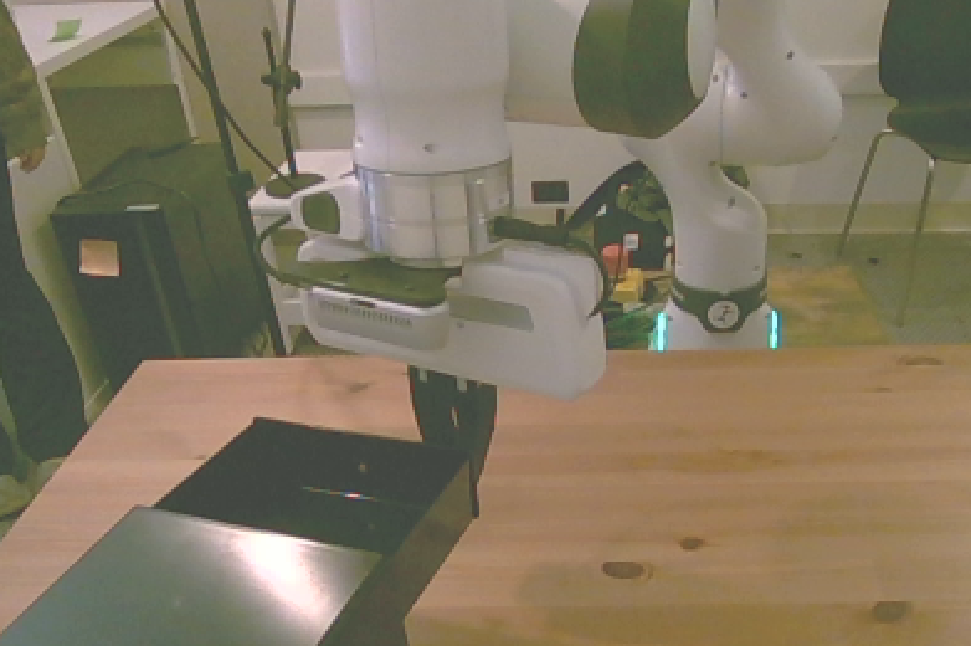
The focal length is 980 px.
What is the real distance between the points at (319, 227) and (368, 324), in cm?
6.5
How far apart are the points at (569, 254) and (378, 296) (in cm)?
12.9
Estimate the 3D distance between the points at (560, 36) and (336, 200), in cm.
14.9
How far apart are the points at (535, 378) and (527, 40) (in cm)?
18.1
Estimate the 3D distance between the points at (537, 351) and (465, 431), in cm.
8.9
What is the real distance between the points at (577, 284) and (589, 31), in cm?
13.1
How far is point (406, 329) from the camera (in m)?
0.57
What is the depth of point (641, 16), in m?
0.49
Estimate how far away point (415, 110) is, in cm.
48.2
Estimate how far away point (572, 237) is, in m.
0.51
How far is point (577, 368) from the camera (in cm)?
52.4
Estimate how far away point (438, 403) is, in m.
0.60
